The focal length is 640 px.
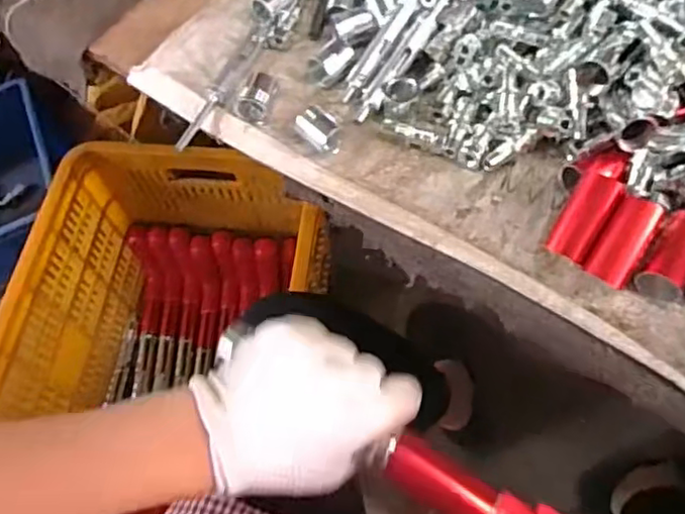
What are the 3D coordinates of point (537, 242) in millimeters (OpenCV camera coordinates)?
(142, -10, 459)

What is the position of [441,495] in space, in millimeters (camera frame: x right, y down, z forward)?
(54, 129, 348)

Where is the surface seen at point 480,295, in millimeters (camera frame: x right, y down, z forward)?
(99, 27, 456)

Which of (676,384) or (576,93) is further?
(576,93)

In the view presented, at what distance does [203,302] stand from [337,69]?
608mm

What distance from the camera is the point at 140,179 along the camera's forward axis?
93.3 cm

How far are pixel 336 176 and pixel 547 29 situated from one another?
205mm

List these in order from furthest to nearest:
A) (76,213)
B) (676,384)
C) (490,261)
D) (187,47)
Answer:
(76,213) → (187,47) → (490,261) → (676,384)

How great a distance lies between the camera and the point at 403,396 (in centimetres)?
36.8

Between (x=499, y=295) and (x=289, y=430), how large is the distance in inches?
7.37

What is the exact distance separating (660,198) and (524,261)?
0.355 feet

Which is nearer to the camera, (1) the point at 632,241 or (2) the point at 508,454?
(1) the point at 632,241

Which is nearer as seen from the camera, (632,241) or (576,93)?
(632,241)

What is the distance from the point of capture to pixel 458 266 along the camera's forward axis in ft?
1.504

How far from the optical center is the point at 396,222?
0.472 metres

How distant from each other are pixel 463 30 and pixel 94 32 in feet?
1.112

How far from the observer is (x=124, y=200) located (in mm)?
971

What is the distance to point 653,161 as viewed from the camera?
0.459 metres

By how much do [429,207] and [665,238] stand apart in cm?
16.5

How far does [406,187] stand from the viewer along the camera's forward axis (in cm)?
49.0

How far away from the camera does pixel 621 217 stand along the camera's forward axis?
1.391ft

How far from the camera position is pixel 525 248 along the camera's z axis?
0.458 m

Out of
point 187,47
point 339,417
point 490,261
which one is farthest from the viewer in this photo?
point 187,47
